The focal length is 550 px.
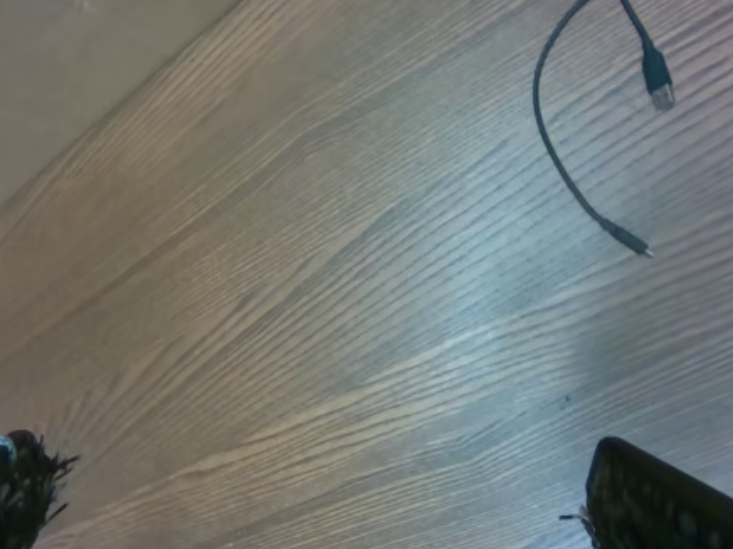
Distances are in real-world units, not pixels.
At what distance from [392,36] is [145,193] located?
295 mm

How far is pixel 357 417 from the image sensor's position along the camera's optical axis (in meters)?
0.480

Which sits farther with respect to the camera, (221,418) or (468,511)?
(221,418)

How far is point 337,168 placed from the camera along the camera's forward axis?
0.484 metres

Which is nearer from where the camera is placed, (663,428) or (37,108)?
(663,428)

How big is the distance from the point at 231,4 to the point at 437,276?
33.0 cm

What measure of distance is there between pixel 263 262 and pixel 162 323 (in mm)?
135

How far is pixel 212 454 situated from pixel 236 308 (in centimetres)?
14.7

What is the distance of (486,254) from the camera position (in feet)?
1.452

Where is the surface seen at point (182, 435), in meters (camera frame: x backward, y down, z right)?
(-0.541, 0.163, -0.186)

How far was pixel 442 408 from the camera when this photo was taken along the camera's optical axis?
0.455m

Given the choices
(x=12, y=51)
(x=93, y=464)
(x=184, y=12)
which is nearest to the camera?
(x=12, y=51)

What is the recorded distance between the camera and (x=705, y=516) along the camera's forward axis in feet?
0.240

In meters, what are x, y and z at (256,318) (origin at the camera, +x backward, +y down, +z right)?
(-0.512, 0.041, -0.105)

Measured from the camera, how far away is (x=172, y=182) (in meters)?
0.544

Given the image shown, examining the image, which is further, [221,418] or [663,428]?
[221,418]

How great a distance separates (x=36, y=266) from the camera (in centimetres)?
61.0

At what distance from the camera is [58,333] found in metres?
0.599

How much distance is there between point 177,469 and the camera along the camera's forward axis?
54.4cm

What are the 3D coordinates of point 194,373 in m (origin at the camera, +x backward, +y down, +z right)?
(-0.536, 0.099, -0.173)

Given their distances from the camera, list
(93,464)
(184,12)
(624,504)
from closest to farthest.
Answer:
(624,504) → (184,12) → (93,464)

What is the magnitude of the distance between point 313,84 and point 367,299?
0.202 meters

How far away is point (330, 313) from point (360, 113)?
7.02 inches
